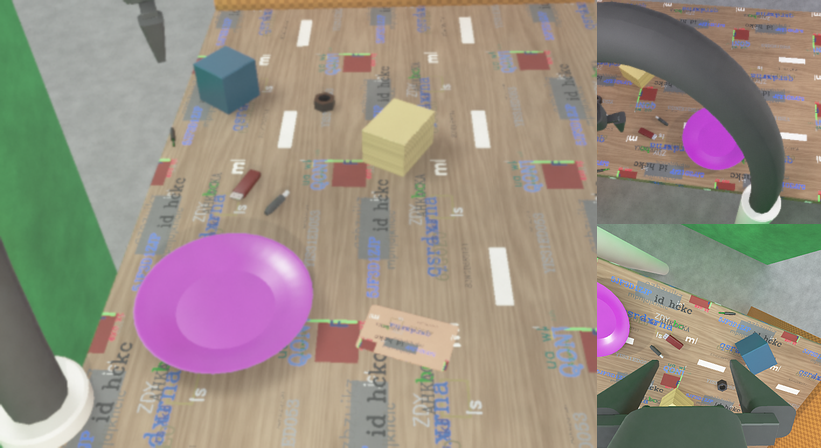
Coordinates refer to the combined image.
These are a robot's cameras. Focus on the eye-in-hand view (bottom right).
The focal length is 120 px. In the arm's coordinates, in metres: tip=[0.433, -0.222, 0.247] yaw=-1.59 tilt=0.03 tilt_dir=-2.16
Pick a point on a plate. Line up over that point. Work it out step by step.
Plate: at (599, 319)
Spot straight below the gripper: (699, 316)
Gap right in the picture: about -0.224 m
Gap up in the picture: about -0.005 m
Picture right, in the arm's axes = (cos(yaw), sin(yaw)) = (cos(-1.59), sin(-1.59)) = (-0.019, -1.000)
Picture up, in the arm's axes = (-sin(yaw), cos(yaw)) = (1.000, -0.019)
Move = gap right * picture right + gap up * picture up = -0.224 * (-0.019, -1.000) + (-0.005) * (1.000, -0.019) = (-0.001, 0.224) m
Target = tip + move = (0.433, -0.222) + (-0.001, 0.224) = (0.432, 0.002) m
Length of the move = sqrt((-0.001)^2 + 0.224^2) = 0.224 m
Lined up before moving (within 0.02 m)? 0.224 >= 0.02, so no
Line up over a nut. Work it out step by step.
Nut: at (722, 387)
Spot straight below the gripper: (699, 316)
Gap right in the picture: about 0.063 m
Gap up in the picture: about -0.205 m
Picture right, in the arm's axes = (cos(yaw), sin(yaw)) = (cos(-1.59), sin(-1.59)) = (-0.019, -1.000)
Picture up, in the arm's axes = (-sin(yaw), cos(yaw)) = (1.000, -0.019)
Move = gap right * picture right + gap up * picture up = 0.063 * (-0.019, -1.000) + (-0.205) * (1.000, -0.019) = (-0.206, -0.059) m
Target = tip + move = (0.433, -0.222) + (-0.206, -0.059) = (0.227, -0.281) m
Length of the move = sqrt((-0.206)^2 + (-0.059)^2) = 0.214 m
Lined up before moving (within 0.02 m)? 0.214 >= 0.02, so no
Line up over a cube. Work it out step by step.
Cube: at (756, 353)
Spot straight below the gripper: (699, 316)
Gap right in the picture: about 0.118 m
Gap up in the picture: about -0.064 m
Picture right, in the arm's axes = (cos(yaw), sin(yaw)) = (cos(-1.59), sin(-1.59)) = (-0.019, -1.000)
Picture up, in the arm's axes = (-sin(yaw), cos(yaw)) = (1.000, -0.019)
Move = gap right * picture right + gap up * picture up = 0.118 * (-0.019, -1.000) + (-0.064) * (1.000, -0.019) = (-0.066, -0.117) m
Target = tip + move = (0.433, -0.222) + (-0.066, -0.117) = (0.367, -0.339) m
Length of the move = sqrt((-0.066)^2 + (-0.117)^2) = 0.134 m
Lined up before moving (within 0.02 m)? 0.134 >= 0.02, so no
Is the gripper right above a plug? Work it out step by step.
Plug: at (727, 313)
Spot straight below the gripper: (699, 316)
Gap right in the picture: about 0.065 m
Gap up in the picture: about 0.009 m
Picture right, in the arm's axes = (cos(yaw), sin(yaw)) = (cos(-1.59), sin(-1.59)) = (-0.019, -1.000)
Picture up, in the arm's axes = (-sin(yaw), cos(yaw)) = (1.000, -0.019)
Move = gap right * picture right + gap up * picture up = 0.065 * (-0.019, -1.000) + 0.009 * (1.000, -0.019) = (0.008, -0.065) m
Target = tip + move = (0.433, -0.222) + (0.008, -0.065) = (0.441, -0.287) m
Length of the move = sqrt(0.008^2 + (-0.065)^2) = 0.065 m
Lined up (within 0.02 m)? 0.065 >= 0.02, so no
